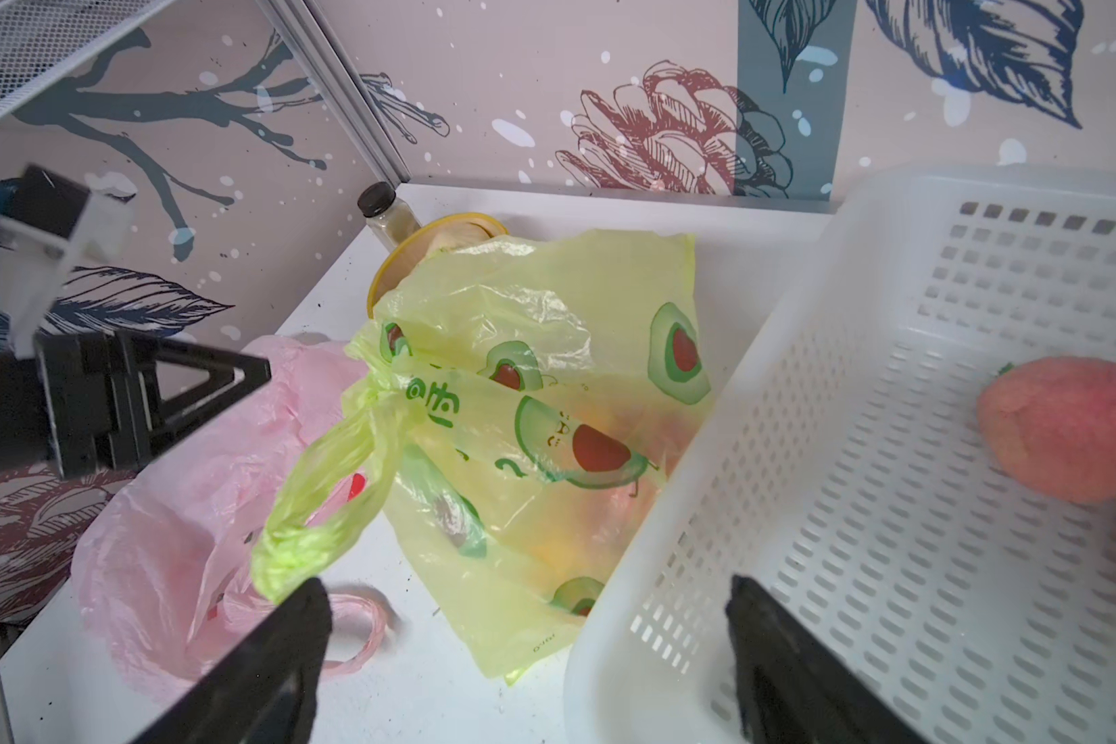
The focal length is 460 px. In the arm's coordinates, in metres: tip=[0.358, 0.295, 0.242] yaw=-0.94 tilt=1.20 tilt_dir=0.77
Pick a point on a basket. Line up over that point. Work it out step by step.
Basket: pixel (961, 583)
Going straight down, the gripper lands at: (639, 687)
Error right in the image ≈ 0.164 m
Error up in the image ≈ 0.043 m
Image right, in the arm's axes = (cos(yaw), sin(yaw)) = (cos(-0.94), sin(-0.94)) = (0.590, -0.808)
Image up, in the arm's axes = (-sin(yaw), cos(yaw)) = (0.808, 0.590)
Move = error right · image right + error up · image up = 0.164 · (0.590, -0.808) + 0.043 · (0.808, 0.590) = (0.132, -0.107) m
New position = tip + move = (0.358, 0.295) + (0.132, -0.107) = (0.490, 0.188) m
Length of the move = √(0.132² + (-0.107)²) = 0.170 m
Lined up already (within 0.02 m)? 0.170 ≥ 0.02, so no
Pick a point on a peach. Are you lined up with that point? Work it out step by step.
Peach: pixel (1056, 422)
Going straight down, the gripper lands at: (639, 687)
Error right in the image ≈ 0.210 m
Error up in the image ≈ 0.092 m
Image right, in the arm's axes = (cos(yaw), sin(yaw)) = (cos(-0.94), sin(-0.94)) = (0.590, -0.808)
Image up, in the arm's axes = (-sin(yaw), cos(yaw)) = (0.808, 0.590)
Move = error right · image right + error up · image up = 0.210 · (0.590, -0.808) + 0.092 · (0.808, 0.590) = (0.198, -0.115) m
New position = tip + move = (0.358, 0.295) + (0.198, -0.115) = (0.556, 0.180) m
Length of the move = √(0.198² + (-0.115)²) = 0.229 m
Lined up (within 0.02 m)? 0.229 ≥ 0.02, so no
